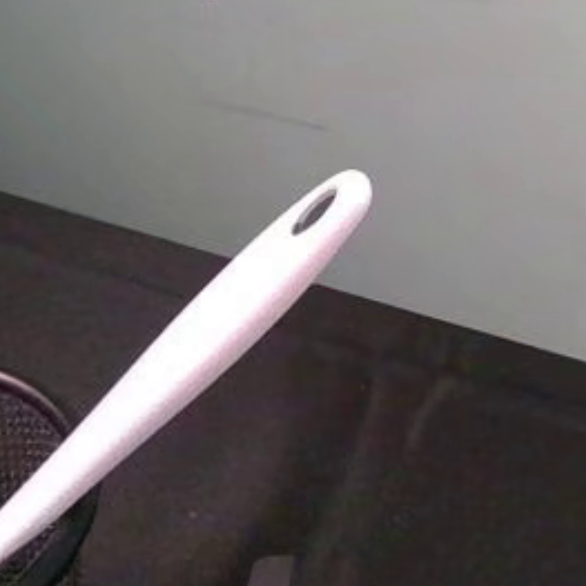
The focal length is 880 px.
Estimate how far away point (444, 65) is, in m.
0.680
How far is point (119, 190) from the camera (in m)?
0.817
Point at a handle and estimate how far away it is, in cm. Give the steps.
Pixel: (264, 279)
Edges: (119, 382), (162, 424)
Size in the image = sqrt((162 - 119)^2 + (424 - 382)^2) = 60 px
Physical size ≈ 1.1 cm
Depth = focal length * physical size / size in the image = 880 * 1.1 / 60 = 16.1 cm
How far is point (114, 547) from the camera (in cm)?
29.6
